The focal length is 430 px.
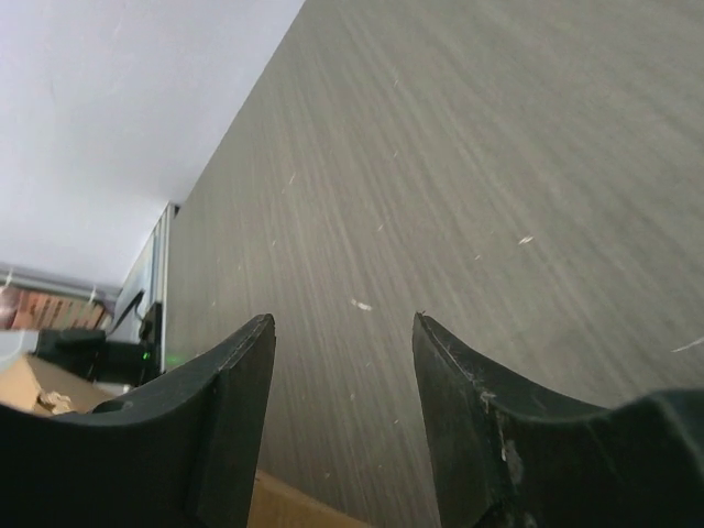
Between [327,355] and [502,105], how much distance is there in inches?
7.96

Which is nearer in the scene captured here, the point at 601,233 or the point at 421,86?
the point at 601,233

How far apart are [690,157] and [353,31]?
0.337m

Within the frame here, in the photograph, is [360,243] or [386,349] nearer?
[386,349]

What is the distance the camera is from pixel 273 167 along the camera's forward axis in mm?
480

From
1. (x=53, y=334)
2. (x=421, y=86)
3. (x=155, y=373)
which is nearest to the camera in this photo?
(x=421, y=86)

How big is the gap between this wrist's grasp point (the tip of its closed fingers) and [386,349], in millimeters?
130

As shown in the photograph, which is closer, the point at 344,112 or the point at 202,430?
the point at 202,430

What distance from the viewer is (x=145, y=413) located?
0.220 feet

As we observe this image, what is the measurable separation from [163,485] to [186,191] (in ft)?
2.599

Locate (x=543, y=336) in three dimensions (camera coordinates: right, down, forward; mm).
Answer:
(91, 31, 197)

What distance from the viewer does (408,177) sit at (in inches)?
11.76

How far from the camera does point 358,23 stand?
41.4 centimetres

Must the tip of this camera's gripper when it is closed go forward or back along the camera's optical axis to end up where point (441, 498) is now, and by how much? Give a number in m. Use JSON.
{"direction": "back", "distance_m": 0.044}

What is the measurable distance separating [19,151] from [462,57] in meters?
0.687

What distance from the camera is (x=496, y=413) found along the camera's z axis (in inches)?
2.59

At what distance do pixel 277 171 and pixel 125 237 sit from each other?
508 mm

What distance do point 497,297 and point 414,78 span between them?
190 millimetres

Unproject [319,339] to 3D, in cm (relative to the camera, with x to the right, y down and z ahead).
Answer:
(-2.0, 5.4, 33.0)

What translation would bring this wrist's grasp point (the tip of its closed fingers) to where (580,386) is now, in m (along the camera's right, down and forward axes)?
(0.101, 0.032, 0.030)

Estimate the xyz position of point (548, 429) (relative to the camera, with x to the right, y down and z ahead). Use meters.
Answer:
(0.023, 0.018, 0.048)

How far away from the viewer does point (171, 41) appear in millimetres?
587

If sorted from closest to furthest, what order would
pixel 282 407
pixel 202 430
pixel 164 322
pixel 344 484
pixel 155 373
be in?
1. pixel 202 430
2. pixel 344 484
3. pixel 282 407
4. pixel 155 373
5. pixel 164 322

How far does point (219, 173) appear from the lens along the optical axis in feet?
2.042

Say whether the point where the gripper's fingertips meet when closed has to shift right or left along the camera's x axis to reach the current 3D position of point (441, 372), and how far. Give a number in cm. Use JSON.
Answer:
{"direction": "right", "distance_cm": 2.5}

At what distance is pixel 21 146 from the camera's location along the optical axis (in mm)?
651

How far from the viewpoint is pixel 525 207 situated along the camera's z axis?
222 mm
